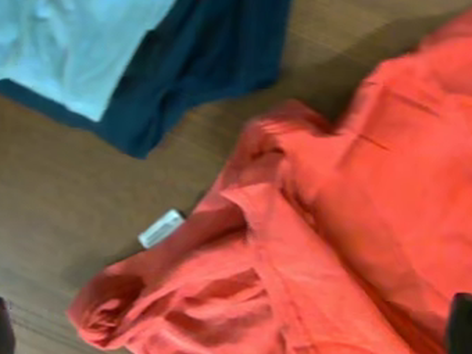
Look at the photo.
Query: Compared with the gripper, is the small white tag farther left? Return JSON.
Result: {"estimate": true}
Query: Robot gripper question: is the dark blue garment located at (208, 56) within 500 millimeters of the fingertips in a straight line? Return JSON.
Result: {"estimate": true}
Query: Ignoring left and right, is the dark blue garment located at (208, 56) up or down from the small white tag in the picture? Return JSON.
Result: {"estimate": "up"}
